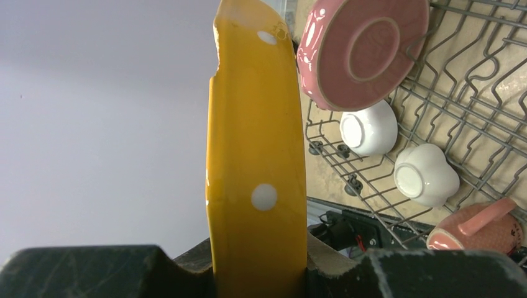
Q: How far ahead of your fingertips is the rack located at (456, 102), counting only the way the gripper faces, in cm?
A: 21.6 centimetres ahead.
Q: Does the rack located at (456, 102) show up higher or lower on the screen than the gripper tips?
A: In the picture, the rack located at (456, 102) appears higher than the gripper tips.
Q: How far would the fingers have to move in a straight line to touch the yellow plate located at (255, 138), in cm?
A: It's 8.9 centimetres.
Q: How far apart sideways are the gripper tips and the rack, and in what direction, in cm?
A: About 25.2 centimetres to the right, I think.
